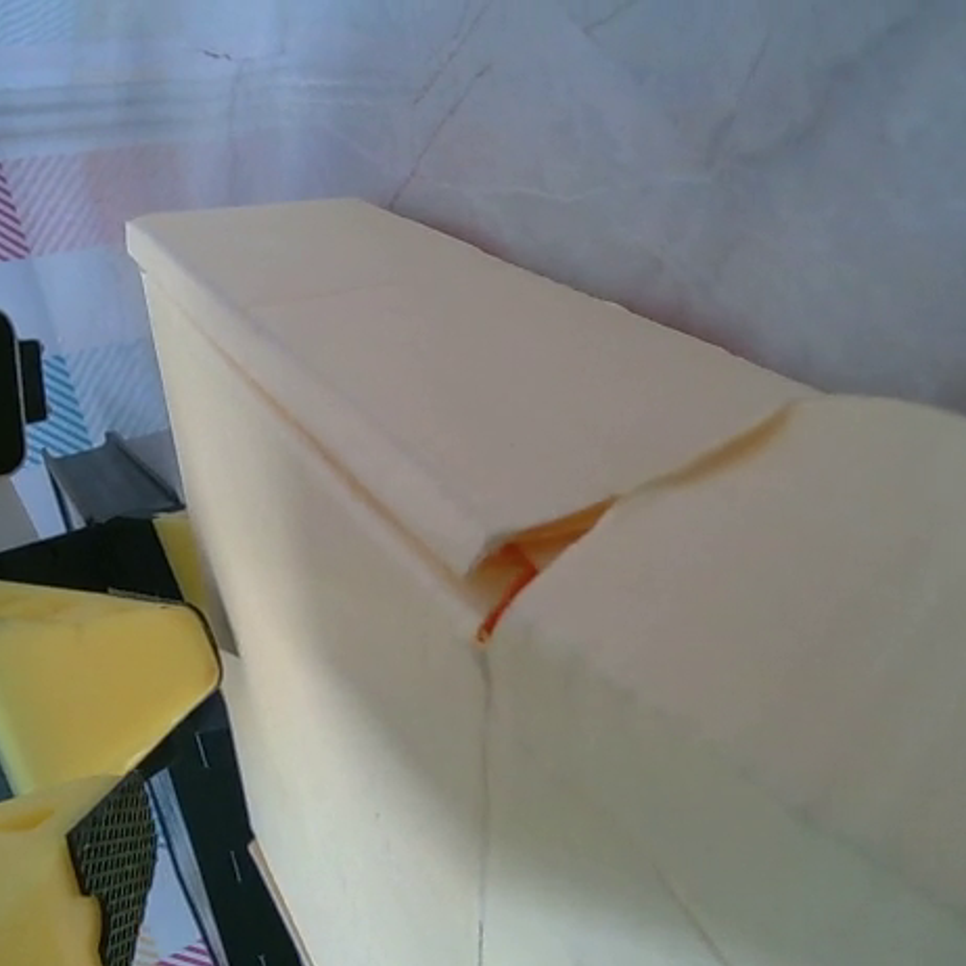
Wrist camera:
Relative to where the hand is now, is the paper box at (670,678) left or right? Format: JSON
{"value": "right"}

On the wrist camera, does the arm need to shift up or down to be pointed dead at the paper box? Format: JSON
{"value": "up"}

